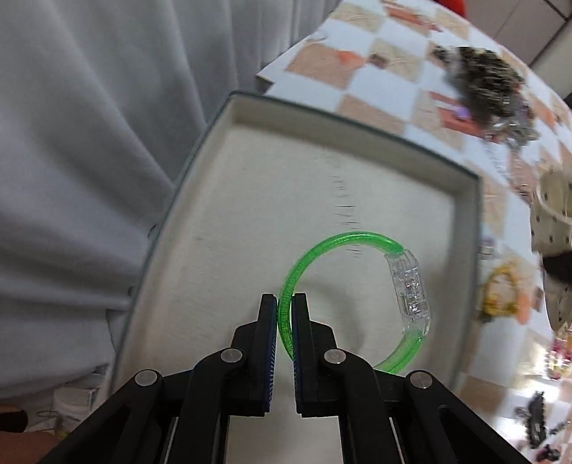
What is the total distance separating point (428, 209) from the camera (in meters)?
0.204

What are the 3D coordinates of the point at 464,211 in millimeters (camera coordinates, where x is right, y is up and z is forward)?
(146, 16, 191)

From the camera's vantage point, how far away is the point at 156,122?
0.443 meters

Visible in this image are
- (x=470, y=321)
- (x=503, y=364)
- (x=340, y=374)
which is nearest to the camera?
(x=340, y=374)

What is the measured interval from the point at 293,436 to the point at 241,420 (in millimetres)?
39

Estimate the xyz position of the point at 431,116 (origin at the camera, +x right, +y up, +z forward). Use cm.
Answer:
(15.0, 11.9, 23.7)

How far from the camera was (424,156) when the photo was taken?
0.186 metres

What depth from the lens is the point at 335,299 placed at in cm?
18.1

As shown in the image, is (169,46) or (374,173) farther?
(169,46)

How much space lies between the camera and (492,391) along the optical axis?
169 millimetres

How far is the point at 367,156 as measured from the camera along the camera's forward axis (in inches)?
8.16

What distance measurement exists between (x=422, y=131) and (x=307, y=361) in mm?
240

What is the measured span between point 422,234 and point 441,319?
0.221 feet

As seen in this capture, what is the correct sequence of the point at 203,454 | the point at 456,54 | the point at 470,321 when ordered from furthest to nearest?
the point at 456,54 → the point at 470,321 → the point at 203,454

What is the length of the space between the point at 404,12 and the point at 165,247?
17.37 inches

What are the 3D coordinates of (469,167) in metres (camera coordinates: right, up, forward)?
(0.181, 0.063, 0.224)

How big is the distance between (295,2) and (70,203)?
2.463 feet

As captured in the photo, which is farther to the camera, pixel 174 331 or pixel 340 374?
pixel 174 331

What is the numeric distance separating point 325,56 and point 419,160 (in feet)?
0.513

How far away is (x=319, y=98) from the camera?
0.233m

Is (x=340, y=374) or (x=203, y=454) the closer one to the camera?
(x=203, y=454)

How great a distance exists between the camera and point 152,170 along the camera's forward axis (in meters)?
0.499

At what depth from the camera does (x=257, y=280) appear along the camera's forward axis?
0.183m
